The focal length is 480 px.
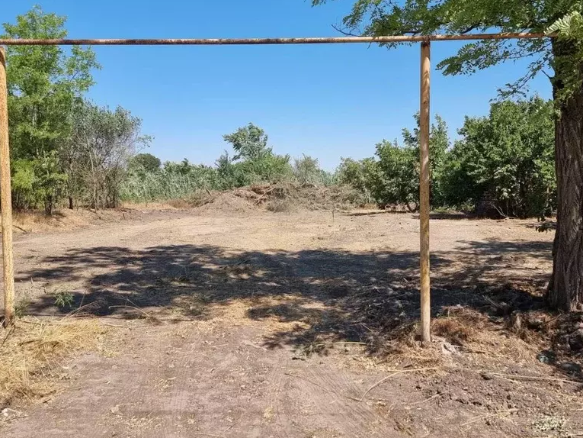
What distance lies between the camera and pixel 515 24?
12.2 ft

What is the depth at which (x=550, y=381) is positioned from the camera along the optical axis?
11.7 ft

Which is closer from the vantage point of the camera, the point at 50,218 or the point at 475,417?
the point at 475,417

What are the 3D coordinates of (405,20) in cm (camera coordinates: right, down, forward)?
(122, -213, 506)

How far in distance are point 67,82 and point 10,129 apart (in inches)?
98.0

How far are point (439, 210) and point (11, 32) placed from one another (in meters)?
19.1

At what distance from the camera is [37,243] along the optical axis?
1233 cm

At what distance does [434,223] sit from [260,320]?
12.0m

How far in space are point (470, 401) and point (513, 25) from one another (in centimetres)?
291

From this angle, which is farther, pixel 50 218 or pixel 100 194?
pixel 100 194

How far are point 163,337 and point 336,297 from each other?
2.51 meters

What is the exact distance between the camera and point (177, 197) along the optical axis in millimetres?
30775

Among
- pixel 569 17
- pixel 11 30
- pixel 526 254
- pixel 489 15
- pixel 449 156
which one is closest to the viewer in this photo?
pixel 569 17

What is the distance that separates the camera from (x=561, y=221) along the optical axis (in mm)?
4587

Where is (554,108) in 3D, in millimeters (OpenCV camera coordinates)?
(2313, -968, 4105)

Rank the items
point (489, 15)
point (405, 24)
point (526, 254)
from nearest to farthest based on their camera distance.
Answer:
point (489, 15)
point (405, 24)
point (526, 254)

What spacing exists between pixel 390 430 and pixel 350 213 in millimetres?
20802

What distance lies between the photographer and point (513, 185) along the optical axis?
55.1ft

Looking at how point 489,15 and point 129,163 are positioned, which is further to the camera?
point 129,163

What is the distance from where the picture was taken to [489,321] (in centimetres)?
475

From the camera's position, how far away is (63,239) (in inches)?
518

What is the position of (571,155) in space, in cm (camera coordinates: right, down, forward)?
(264, -60, 441)

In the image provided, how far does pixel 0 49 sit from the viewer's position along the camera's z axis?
4364mm
